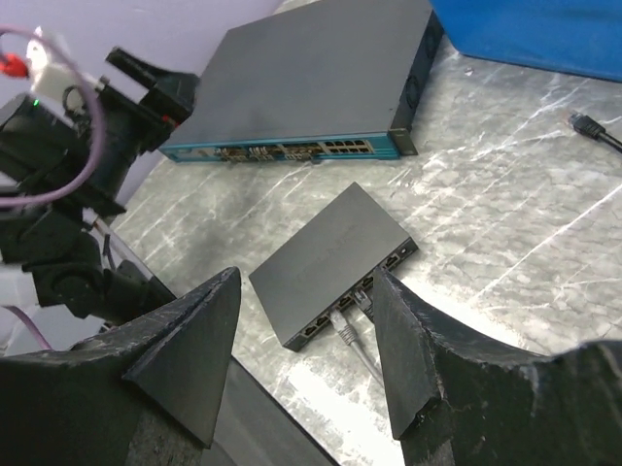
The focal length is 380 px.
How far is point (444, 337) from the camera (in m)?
0.083
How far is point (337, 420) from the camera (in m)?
0.327
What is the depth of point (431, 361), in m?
0.072
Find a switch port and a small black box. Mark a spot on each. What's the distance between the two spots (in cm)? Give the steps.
Switch port: at (324, 319), depth ≈ 36.5 cm
Small black box: at (330, 244), depth ≈ 38.9 cm
Offset in the image plane ≈ 7.2 cm
Depth offset = 38.9 - 36.5 = 2.4 cm
Distance = √(offset in the image plane² + depth offset²) = √(7.2² + 2.4²) = 7.6 cm
